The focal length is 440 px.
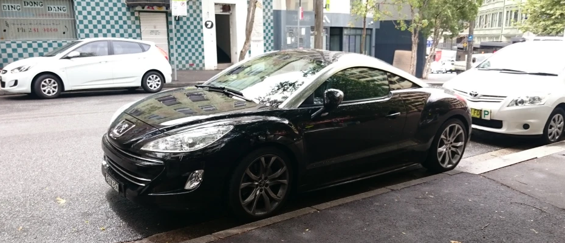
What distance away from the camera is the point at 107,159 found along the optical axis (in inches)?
151

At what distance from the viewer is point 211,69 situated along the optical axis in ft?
65.5

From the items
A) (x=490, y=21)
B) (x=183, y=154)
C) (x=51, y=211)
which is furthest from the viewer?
(x=490, y=21)

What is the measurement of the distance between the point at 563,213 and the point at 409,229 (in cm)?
159

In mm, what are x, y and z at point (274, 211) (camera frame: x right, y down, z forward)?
(-68, 793, 3903)

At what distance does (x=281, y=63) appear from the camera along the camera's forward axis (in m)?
4.68

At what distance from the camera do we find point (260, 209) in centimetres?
385

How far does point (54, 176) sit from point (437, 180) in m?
4.24

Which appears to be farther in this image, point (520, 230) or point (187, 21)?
point (187, 21)

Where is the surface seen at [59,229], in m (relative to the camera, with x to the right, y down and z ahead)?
(-1.80, 0.87, 3.55)

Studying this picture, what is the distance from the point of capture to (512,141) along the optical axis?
730 centimetres

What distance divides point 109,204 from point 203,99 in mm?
1302

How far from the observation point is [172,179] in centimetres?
332

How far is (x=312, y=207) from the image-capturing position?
13.2 ft

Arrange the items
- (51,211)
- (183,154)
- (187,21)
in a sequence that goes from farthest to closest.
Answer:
1. (187,21)
2. (51,211)
3. (183,154)

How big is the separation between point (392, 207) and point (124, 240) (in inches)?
92.2

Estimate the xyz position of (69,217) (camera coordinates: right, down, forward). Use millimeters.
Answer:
(-1839, 823, 3795)

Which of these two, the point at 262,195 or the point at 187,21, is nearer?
the point at 262,195

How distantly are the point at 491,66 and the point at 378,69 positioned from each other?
14.0 ft

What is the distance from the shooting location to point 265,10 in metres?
21.3

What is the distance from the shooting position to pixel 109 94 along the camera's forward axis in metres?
11.5

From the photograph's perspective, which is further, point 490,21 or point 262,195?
point 490,21

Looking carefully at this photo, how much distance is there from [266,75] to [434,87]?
222 cm
